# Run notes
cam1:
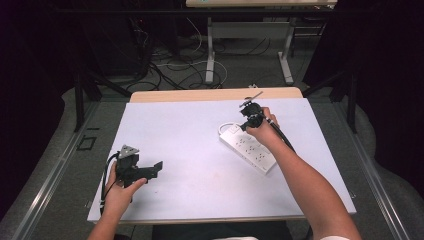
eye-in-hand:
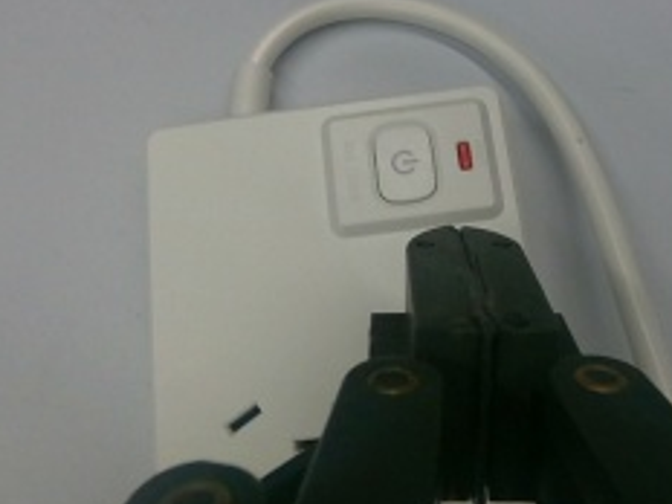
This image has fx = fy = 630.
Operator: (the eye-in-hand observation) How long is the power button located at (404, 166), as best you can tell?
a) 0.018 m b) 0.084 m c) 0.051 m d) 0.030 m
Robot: a
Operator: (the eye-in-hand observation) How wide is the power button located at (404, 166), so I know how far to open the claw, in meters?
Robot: 0.013 m
